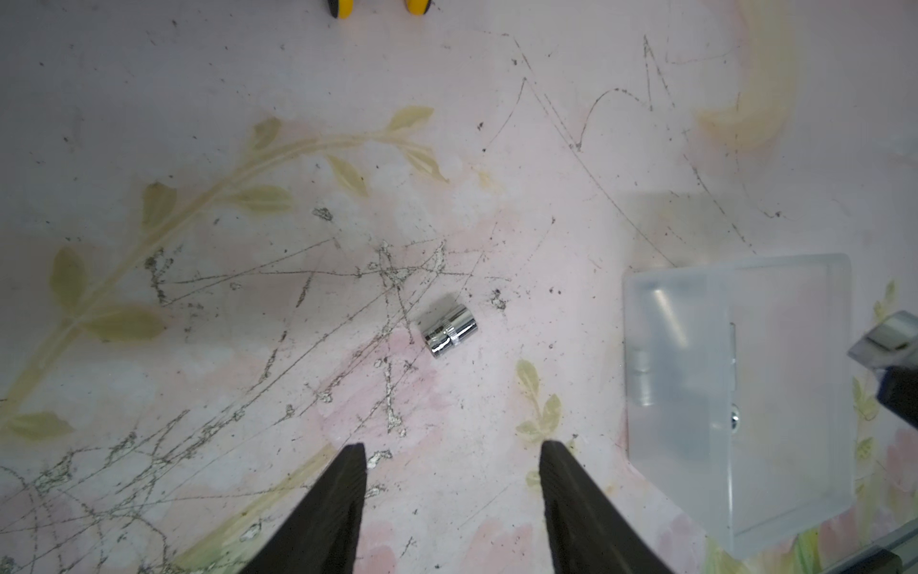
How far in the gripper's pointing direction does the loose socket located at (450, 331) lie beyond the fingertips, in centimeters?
Estimated 8.2 centimeters.

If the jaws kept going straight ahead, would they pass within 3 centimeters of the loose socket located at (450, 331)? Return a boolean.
true

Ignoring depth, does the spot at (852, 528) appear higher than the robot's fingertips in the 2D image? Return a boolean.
False.

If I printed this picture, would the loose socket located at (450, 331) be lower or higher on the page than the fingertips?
The loose socket located at (450, 331) is higher in the picture.

